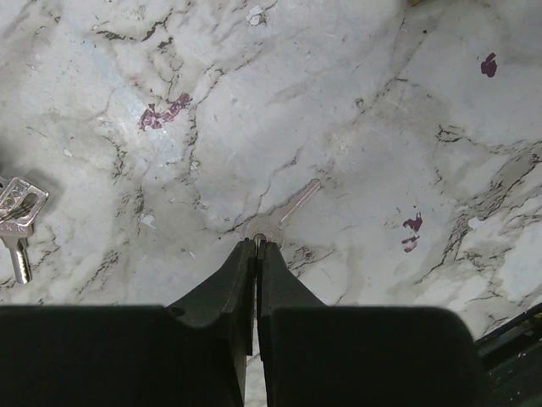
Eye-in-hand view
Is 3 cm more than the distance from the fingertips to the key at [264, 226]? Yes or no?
Yes

